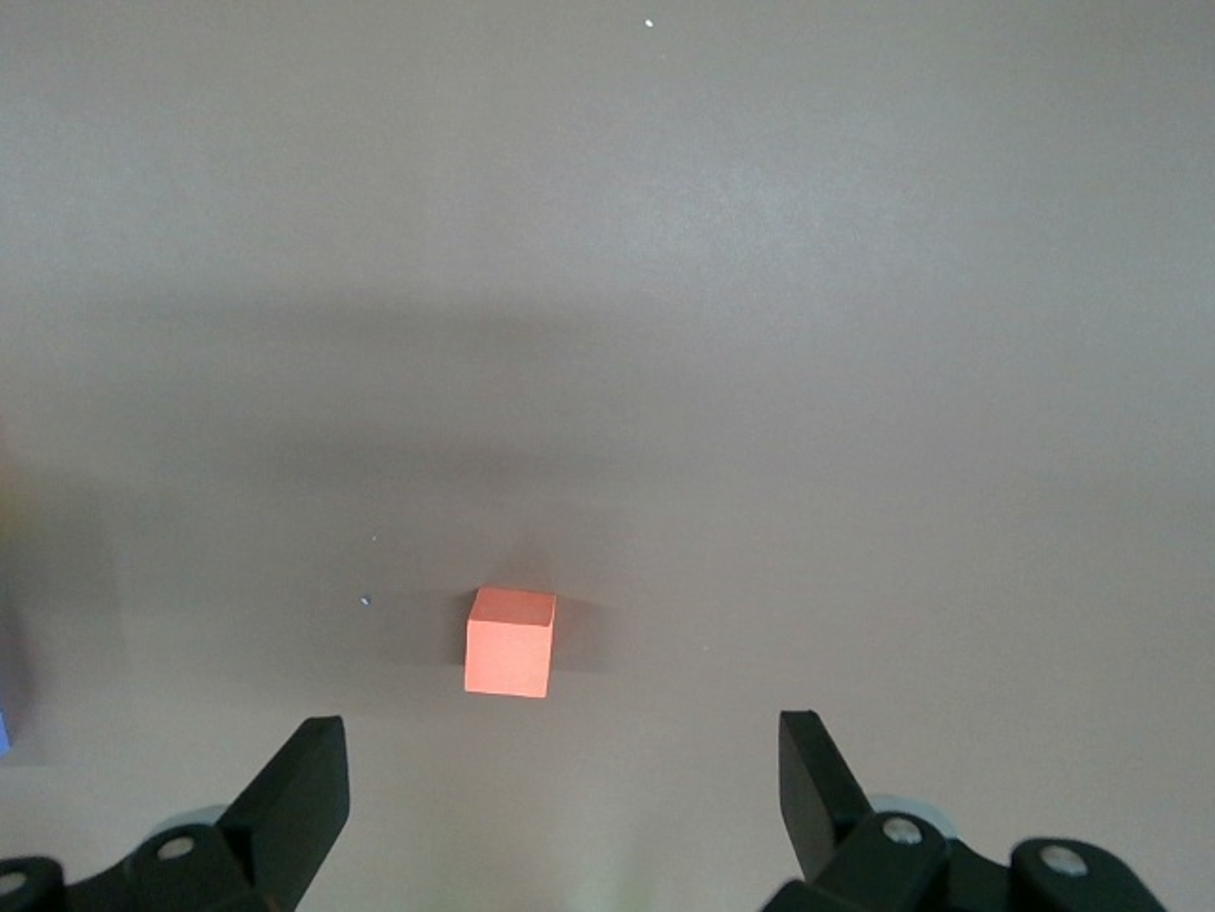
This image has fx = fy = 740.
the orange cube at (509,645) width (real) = 6 centimeters.
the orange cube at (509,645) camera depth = 54 centimeters.
